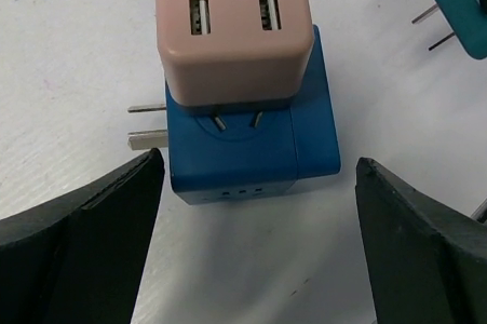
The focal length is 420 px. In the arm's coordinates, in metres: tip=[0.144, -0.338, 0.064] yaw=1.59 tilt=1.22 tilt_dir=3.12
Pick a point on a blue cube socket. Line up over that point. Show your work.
Blue cube socket: pixel (232, 154)
Going straight down, the gripper lands at: (259, 164)
Gap right in the image ≈ -0.010 m
Gap up in the image ≈ 0.001 m
Image right, in the arm's axes = (cos(yaw), sin(yaw)) = (cos(1.59), sin(1.59)) = (-0.019, 1.000)
Image up, in the arm's axes = (-sin(yaw), cos(yaw)) = (-1.000, -0.019)
Move = gap right * image right + gap up * image up = -0.010 * (-0.019, 1.000) + 0.001 * (-1.000, -0.019) = (-0.001, -0.010) m
Goal = tip + move = (0.144, -0.338) + (-0.001, -0.010) = (0.143, -0.348) m
Distance to move = sqrt((-0.001)^2 + (-0.010)^2) = 0.010 m
Lined up before moving (within 0.02 m)? 0.010 < 0.02, so yes
